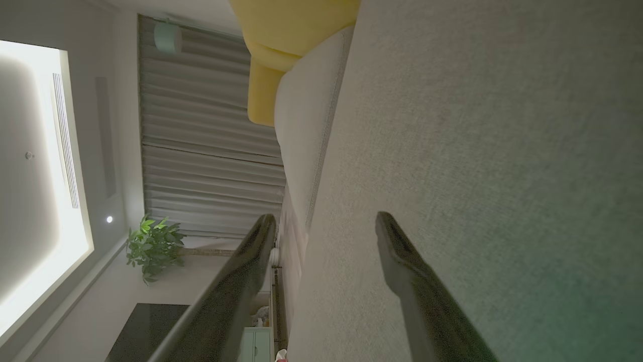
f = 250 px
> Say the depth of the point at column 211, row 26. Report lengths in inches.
109.5
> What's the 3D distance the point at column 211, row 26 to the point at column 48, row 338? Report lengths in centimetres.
360.2
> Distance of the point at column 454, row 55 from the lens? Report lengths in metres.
0.143
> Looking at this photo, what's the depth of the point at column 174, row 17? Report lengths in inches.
104.1
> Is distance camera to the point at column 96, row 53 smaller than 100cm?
No.
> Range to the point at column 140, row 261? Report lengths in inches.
120.3
